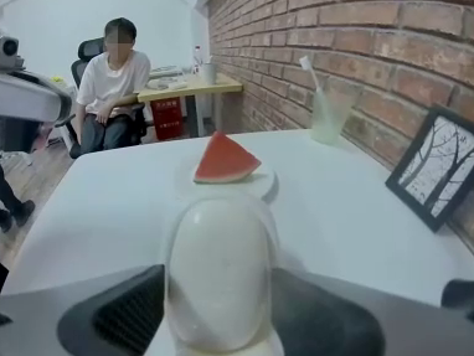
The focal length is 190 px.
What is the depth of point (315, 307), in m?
0.057
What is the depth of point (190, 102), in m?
1.244
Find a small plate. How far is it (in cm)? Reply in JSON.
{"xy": [266, 184], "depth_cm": 25.5}
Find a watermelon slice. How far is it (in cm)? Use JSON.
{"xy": [228, 158], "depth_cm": 23.9}
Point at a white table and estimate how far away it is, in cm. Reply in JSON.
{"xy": [365, 216], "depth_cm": 20.7}
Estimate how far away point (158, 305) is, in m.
0.084
